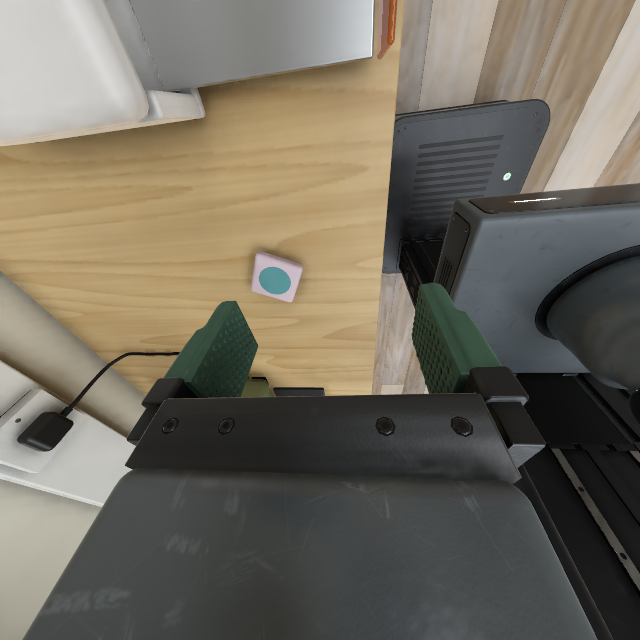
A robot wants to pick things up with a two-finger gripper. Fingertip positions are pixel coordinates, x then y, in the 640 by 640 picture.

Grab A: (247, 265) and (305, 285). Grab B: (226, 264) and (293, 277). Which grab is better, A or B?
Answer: A

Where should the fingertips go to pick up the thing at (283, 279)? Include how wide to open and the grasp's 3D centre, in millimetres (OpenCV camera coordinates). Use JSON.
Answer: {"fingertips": [[246, 266], [306, 285]], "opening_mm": 81, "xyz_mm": [-57, -58, 307]}

